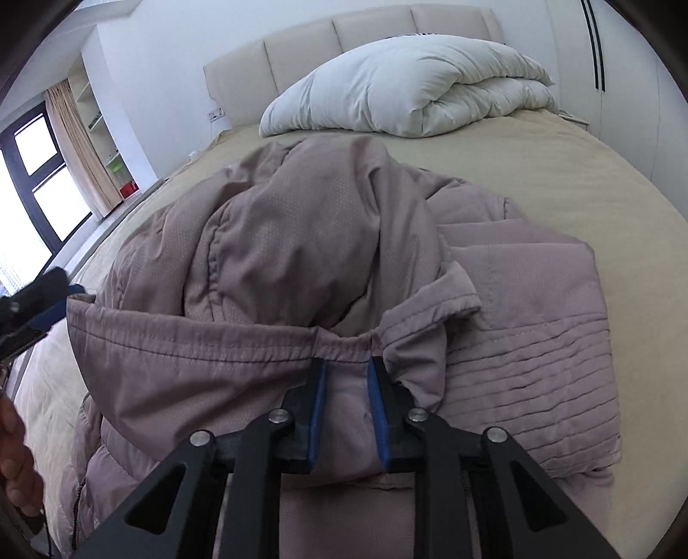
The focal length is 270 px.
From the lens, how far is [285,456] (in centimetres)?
6.4

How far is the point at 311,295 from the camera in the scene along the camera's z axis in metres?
0.115

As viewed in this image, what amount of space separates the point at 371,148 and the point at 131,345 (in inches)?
6.40

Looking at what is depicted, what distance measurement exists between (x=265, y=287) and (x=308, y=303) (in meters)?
0.020

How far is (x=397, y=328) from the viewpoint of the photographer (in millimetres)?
108

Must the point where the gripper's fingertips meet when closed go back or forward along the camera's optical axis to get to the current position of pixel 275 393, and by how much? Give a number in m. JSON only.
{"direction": "back", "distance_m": 0.023}

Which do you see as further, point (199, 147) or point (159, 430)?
point (199, 147)

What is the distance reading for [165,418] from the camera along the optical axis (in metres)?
0.089

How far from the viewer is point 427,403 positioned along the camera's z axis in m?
0.100

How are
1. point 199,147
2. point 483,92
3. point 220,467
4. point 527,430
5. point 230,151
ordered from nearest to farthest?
point 220,467, point 527,430, point 483,92, point 230,151, point 199,147

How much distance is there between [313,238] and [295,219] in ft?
0.040

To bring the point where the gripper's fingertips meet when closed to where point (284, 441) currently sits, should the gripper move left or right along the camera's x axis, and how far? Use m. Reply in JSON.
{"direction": "left", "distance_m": 0.019}

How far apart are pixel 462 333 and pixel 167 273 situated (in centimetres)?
14.8

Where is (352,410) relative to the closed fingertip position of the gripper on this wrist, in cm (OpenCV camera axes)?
(0.2, 1.1, -2.4)

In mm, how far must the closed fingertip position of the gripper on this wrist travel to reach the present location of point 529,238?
150

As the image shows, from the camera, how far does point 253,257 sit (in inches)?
4.16

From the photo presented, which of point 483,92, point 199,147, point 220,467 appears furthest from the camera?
point 199,147

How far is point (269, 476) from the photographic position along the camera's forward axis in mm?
53

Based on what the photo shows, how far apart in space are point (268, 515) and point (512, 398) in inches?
4.29

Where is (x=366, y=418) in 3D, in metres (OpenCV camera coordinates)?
(0.009, 0.051, 0.103)

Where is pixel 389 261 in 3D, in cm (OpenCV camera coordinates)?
(2.1, -1.7, 12.1)

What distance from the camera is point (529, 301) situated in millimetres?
118

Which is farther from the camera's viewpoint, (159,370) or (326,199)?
(326,199)

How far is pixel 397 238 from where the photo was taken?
0.121m

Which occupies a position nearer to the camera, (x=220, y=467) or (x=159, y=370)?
(x=220, y=467)

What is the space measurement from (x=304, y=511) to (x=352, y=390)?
6.7cm

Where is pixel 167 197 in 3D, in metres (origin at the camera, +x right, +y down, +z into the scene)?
(-0.660, -0.372, 0.765)
